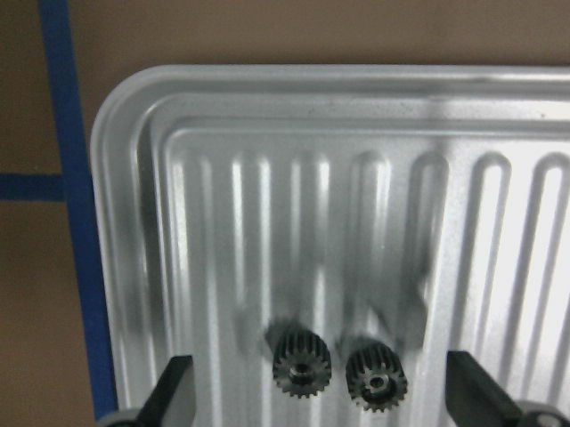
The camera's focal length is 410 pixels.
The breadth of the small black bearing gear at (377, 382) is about 21mm.
